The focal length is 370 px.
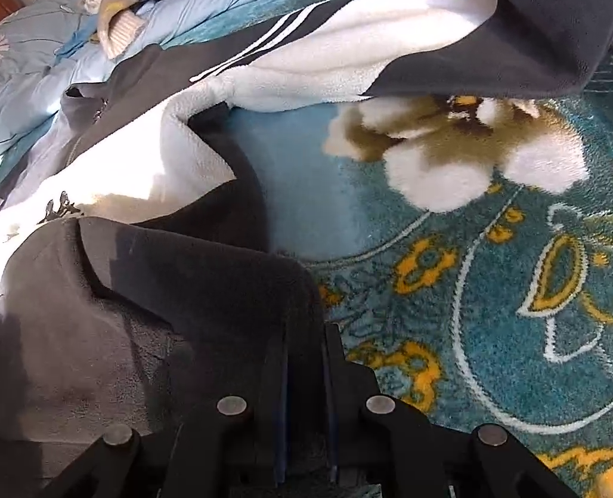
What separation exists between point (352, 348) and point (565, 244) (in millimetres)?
97

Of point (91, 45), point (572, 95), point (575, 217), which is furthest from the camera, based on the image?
point (91, 45)

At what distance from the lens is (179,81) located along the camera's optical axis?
0.292 m

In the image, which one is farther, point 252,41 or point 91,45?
point 91,45

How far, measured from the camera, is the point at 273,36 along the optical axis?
27.6 centimetres

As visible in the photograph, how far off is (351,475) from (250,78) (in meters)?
0.215

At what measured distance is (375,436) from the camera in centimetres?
7.1

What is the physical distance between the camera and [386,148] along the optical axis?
0.598ft

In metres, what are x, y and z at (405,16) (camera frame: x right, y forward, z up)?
(0.074, 0.224, 0.171)

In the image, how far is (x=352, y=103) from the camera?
213 mm

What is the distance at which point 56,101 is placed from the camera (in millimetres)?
464

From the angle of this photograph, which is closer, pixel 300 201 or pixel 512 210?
pixel 512 210

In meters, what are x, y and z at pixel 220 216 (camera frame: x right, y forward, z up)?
(-0.045, 0.187, 0.017)

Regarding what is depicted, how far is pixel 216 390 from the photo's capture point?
132 millimetres

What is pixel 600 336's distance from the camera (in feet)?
0.328

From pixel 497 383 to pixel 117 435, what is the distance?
117mm

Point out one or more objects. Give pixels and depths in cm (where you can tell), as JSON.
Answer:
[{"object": "jacket", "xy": [91, 339], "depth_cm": 15.2}, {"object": "light blue flowered quilt", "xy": [2, 81]}, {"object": "teal floral blanket", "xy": [538, 278], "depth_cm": 12.0}]

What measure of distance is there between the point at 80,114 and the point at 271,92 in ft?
1.020
